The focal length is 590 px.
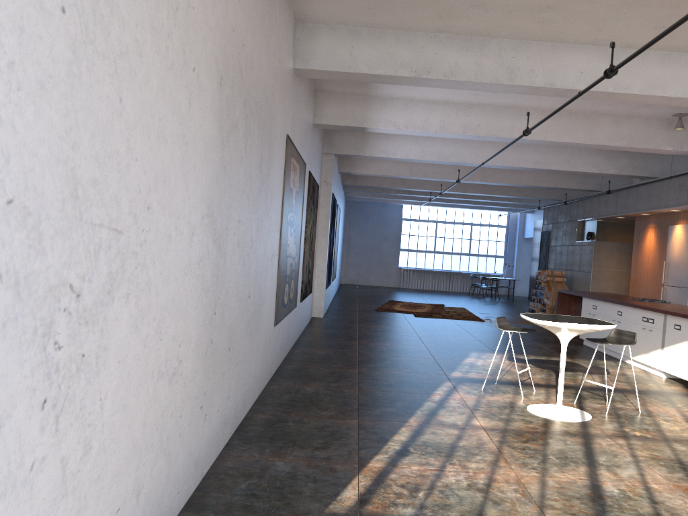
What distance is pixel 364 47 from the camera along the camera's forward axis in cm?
666

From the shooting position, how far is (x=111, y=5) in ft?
6.42

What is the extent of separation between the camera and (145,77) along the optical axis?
230 cm

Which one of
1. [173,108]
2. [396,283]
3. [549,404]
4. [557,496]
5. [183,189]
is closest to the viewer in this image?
[173,108]

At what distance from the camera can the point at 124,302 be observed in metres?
2.25

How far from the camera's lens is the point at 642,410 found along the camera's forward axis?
6322 mm

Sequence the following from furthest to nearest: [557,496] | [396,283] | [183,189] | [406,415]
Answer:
[396,283] → [406,415] → [557,496] → [183,189]

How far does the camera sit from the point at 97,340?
2032 millimetres

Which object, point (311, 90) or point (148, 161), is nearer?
point (148, 161)

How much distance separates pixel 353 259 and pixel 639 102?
19.0 m

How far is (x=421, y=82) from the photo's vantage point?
6.89 meters

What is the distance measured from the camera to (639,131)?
9.66 m

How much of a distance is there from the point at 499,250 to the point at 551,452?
21.7 meters

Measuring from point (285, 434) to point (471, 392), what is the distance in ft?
8.67

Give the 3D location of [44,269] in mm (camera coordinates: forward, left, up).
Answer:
(1651, 903, 3)

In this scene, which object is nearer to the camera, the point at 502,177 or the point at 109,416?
the point at 109,416

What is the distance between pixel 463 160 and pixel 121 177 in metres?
10.9

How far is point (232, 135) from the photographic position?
12.7ft

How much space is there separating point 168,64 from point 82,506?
1.77m

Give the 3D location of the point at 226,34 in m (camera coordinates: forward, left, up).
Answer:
(3.53, 0.85, 1.40)

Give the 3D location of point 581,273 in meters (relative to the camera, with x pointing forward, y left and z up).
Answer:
(15.78, -5.63, -0.07)

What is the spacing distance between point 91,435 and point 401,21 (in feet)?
18.3

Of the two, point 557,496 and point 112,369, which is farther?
point 557,496
